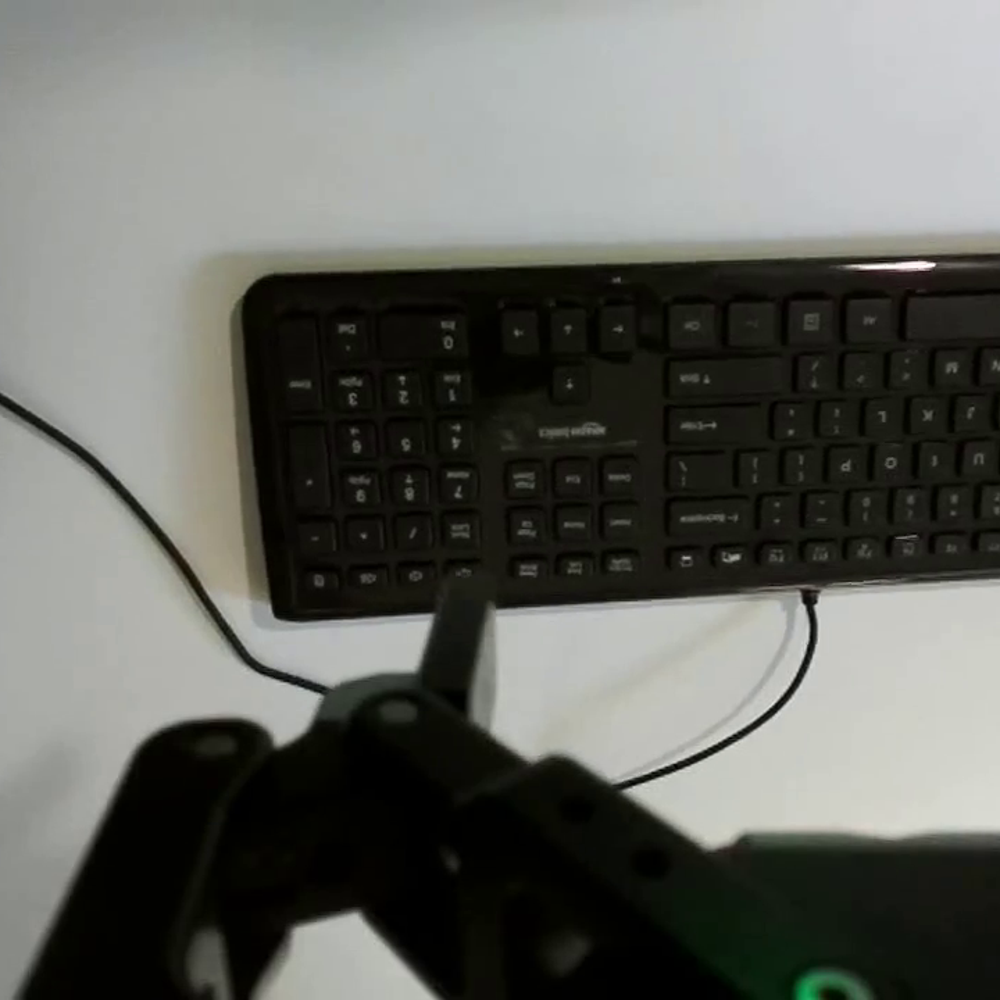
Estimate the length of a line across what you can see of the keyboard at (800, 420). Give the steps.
Physical size ~ 13.5 cm
Opposite edges: (796, 261), (805, 585)
Size in pixels = sqrt((805 - 796)**2 + (585 - 261)**2) = 324 px
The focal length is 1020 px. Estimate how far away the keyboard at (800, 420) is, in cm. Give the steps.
Depth = focal length * physical size / size in pixels = 1020 * 13.5 / 324 = 42.5 cm
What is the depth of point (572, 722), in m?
0.468
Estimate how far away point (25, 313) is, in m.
0.386
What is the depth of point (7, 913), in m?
0.469
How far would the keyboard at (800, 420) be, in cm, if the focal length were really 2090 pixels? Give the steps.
Depth = focal length * physical size / size in pixels = 2090 * 13.5 / 324 = 87.1 cm
